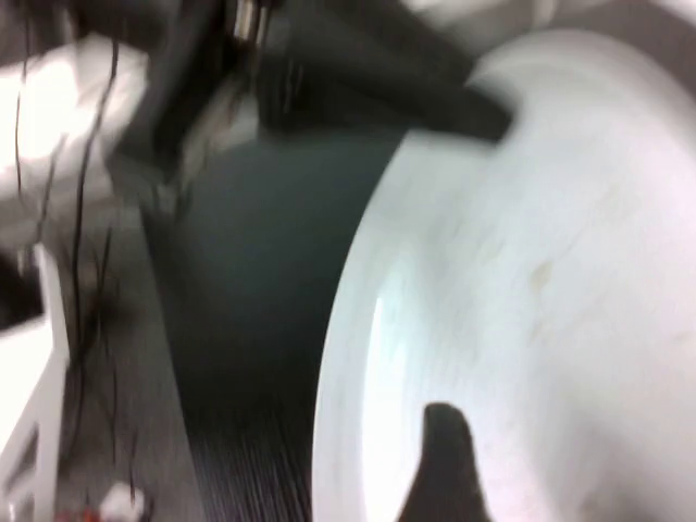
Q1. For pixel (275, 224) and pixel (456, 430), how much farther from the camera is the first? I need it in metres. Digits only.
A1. 0.494

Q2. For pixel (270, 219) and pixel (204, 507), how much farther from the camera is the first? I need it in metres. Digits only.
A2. 0.150

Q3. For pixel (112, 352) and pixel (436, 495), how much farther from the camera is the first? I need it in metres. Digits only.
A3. 0.467

